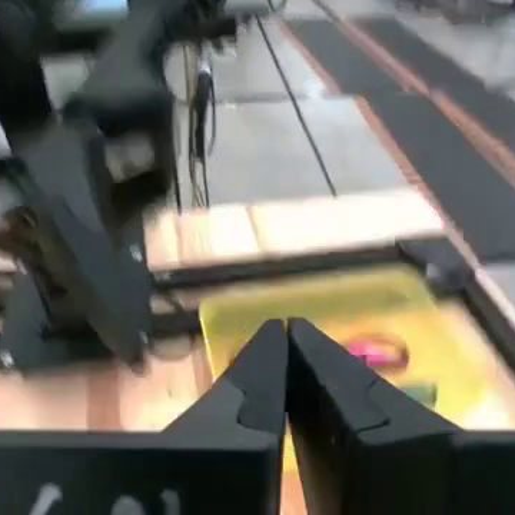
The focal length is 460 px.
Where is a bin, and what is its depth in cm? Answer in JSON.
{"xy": [351, 309], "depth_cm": 41.2}
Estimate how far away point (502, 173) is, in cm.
193.5
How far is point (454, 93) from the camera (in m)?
2.49
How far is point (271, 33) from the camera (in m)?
3.08
